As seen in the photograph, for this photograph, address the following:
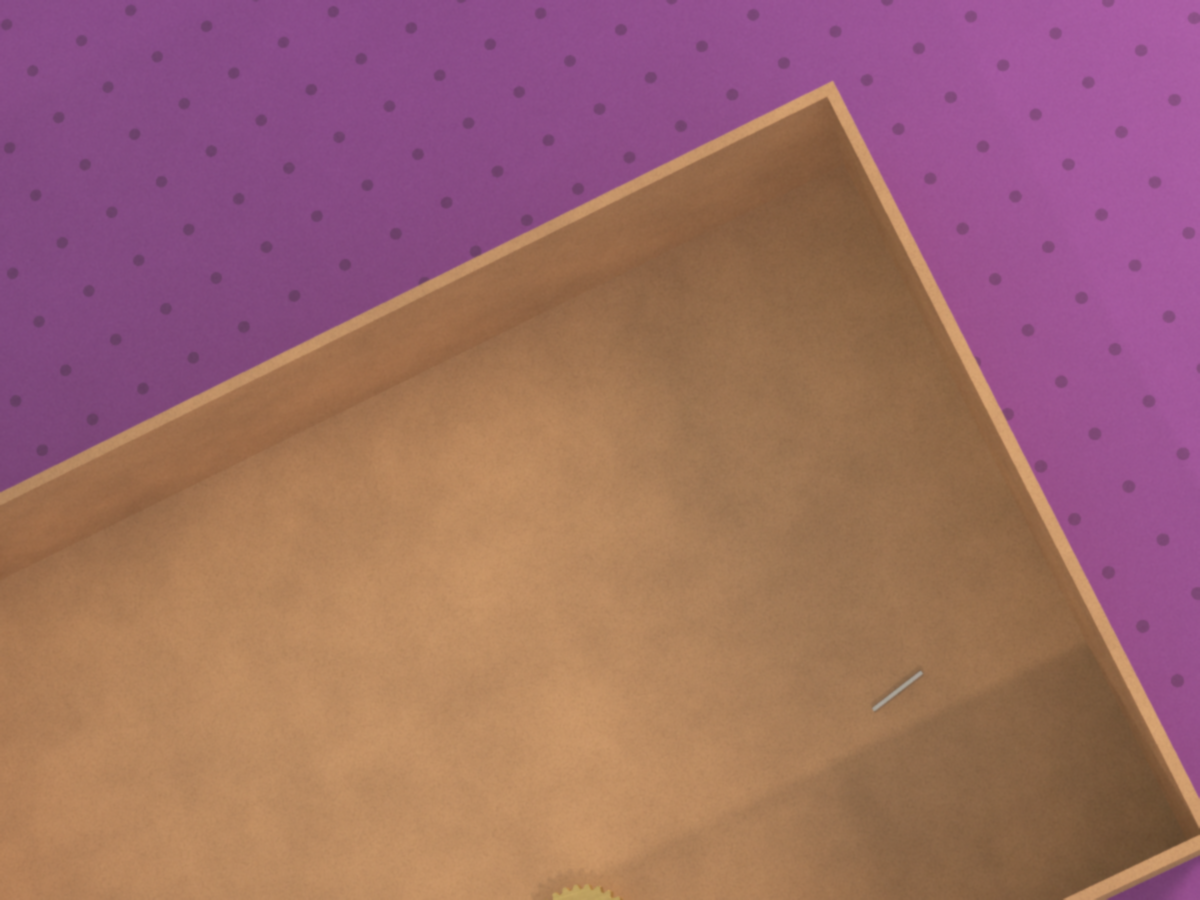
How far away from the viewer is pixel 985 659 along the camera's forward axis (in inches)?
56.33

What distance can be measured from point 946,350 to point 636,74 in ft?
0.79

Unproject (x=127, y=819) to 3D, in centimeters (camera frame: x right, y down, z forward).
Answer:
(-24.5, 19.1, 148.3)

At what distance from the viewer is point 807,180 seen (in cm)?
148.6

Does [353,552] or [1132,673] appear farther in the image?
[353,552]

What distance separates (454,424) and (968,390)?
0.904 feet

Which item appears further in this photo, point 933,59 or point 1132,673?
point 933,59

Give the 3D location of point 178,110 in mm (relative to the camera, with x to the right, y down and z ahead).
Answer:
(-229, -184, 1554)

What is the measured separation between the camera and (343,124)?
153.8 cm

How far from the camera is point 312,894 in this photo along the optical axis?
1461 mm

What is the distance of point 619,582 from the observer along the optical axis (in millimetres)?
1466

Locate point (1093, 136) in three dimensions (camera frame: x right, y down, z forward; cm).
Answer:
(25.4, -16.1, 147.4)

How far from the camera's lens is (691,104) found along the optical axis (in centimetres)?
151.0

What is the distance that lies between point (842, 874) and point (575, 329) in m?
0.31

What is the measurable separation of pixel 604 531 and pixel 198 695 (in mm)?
228

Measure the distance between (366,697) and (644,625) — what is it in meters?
0.15

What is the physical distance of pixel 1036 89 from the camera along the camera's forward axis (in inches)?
58.39

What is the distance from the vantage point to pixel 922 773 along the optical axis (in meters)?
1.43

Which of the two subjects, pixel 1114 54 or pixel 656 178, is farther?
pixel 1114 54

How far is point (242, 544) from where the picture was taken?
59.09 inches

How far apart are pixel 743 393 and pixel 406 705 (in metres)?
0.24
